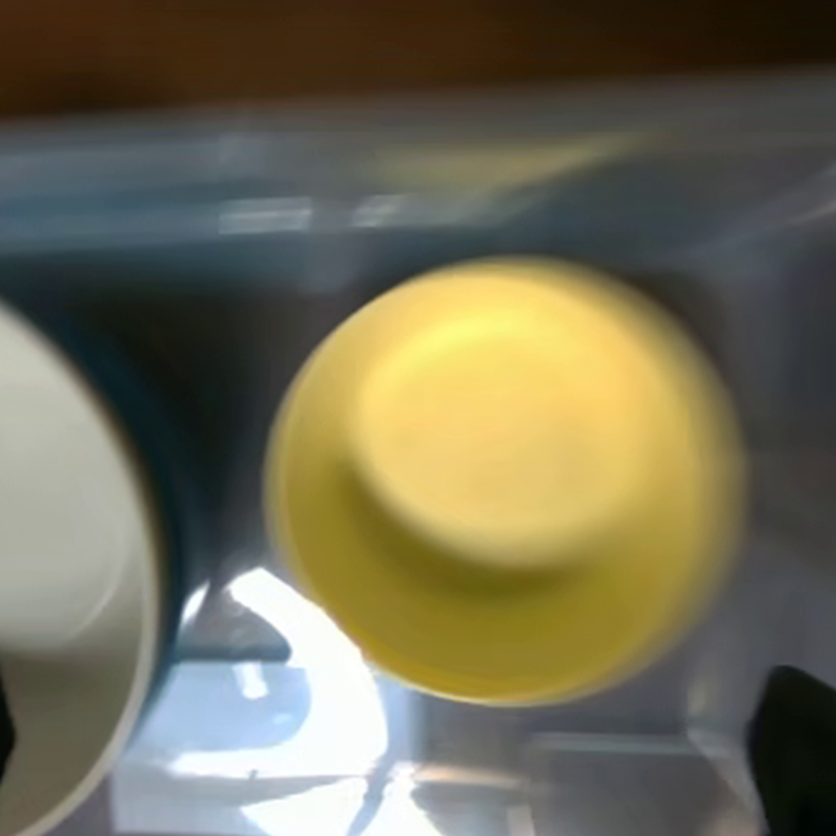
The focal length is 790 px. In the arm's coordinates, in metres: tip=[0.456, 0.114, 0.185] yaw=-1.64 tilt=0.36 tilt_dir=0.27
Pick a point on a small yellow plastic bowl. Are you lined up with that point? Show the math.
Small yellow plastic bowl: at (508, 474)
Spot straight below the gripper: (433, 498)
Error right in the picture ≈ 0.024 m
Error up in the picture ≈ 0.008 m
Picture right, in the arm's axes = (cos(yaw), sin(yaw)) = (cos(-1.64), sin(-1.64)) = (-0.069, -0.998)
Picture up, in the arm's axes = (-sin(yaw), cos(yaw)) = (0.998, -0.069)
Move = error right × picture right + error up × picture up = 0.024 × (-0.069, -0.998) + 0.008 × (0.998, -0.069) = (0.006, -0.025) m
New position = tip + move = (0.456, 0.114) + (0.006, -0.025) = (0.462, 0.089) m
Distance to move = √(0.006² + (-0.025)²) = 0.026 m
Lined up (within 0.02 m)? 0.026 ≥ 0.02, so no
